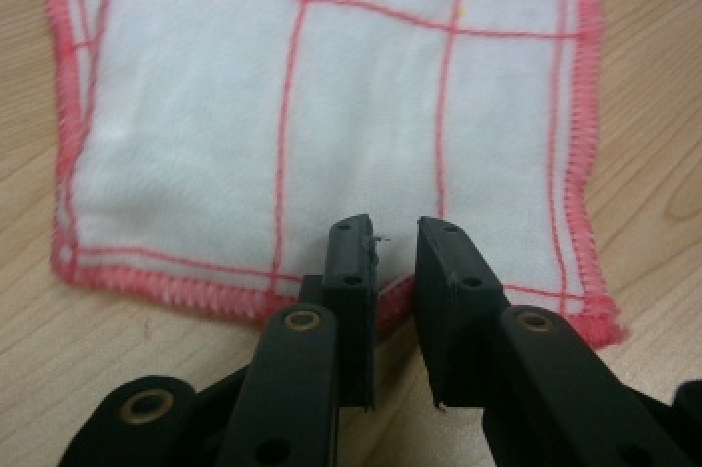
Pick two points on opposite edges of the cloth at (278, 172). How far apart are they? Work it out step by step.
Real size ~ 15.9 cm
Opposite edges: (58, 172), (589, 172)
Size in the image = 589 - 58 = 531 px
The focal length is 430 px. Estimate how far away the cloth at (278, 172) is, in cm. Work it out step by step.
Distance = focal length * real size / size in the image = 430 * 15.9 / 531 = 12.9 cm
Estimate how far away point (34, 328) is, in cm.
10.5
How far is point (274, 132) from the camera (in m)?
0.132
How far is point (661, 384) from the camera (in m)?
0.106
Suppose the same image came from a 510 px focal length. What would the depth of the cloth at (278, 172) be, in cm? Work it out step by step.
Distance = focal length * real size / size in the image = 510 * 15.9 / 531 = 15.3 cm
